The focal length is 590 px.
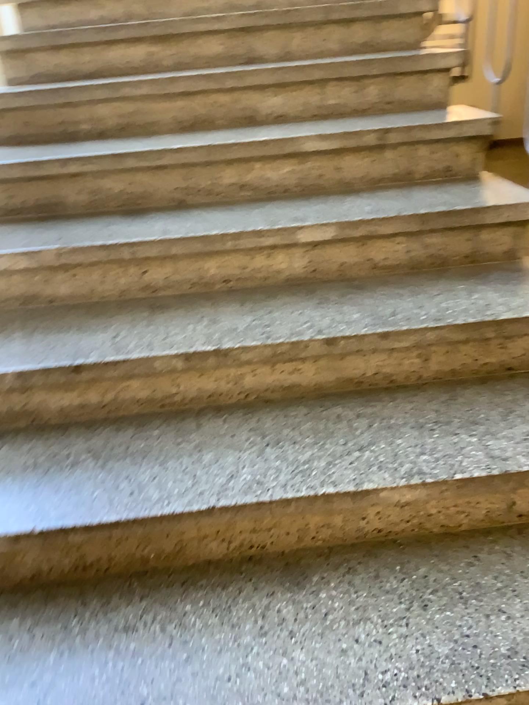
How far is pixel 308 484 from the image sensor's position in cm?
110

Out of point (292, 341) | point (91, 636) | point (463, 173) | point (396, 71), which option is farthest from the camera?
point (396, 71)

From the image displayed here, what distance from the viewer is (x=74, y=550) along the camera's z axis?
1128 millimetres

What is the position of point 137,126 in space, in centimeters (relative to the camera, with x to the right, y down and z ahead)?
(-41, -71, 191)

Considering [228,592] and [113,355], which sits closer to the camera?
[228,592]

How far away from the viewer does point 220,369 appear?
1.33 meters

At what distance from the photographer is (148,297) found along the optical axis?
61.3 inches

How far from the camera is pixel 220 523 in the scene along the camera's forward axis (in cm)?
114

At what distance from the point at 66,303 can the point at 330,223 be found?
72cm

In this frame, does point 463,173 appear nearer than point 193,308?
No

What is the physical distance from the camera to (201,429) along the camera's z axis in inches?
50.2

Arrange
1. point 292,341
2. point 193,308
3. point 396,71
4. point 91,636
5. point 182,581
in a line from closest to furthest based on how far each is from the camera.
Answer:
1. point 91,636
2. point 182,581
3. point 292,341
4. point 193,308
5. point 396,71

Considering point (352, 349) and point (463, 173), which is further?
point (463, 173)

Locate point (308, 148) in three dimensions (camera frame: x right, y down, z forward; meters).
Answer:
(0.13, -0.57, 1.70)

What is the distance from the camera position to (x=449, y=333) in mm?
1324

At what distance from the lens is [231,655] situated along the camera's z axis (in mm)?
973

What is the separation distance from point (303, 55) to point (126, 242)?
1.11 metres

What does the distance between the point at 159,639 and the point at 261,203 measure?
1.16 metres

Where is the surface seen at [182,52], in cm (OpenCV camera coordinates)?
(-29, -106, 212)

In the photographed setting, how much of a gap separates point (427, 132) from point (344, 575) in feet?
4.05

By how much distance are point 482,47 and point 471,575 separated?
143cm

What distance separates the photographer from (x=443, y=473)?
1099 millimetres

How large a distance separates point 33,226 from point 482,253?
4.08 feet
